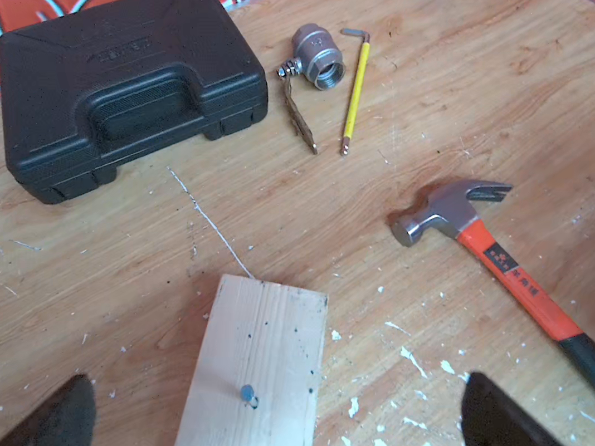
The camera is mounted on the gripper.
[INFO] left or right from the gripper to the metal valve fitting: right
[INFO] Cam view up-or-down from the gripper's centerline for the metal valve fitting: up
